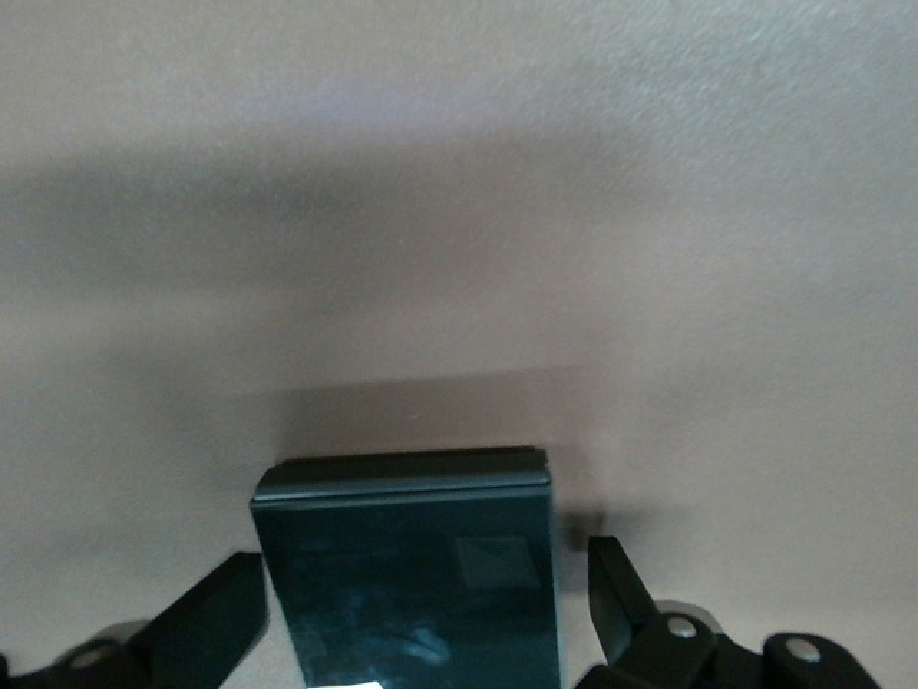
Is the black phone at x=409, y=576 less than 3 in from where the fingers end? yes
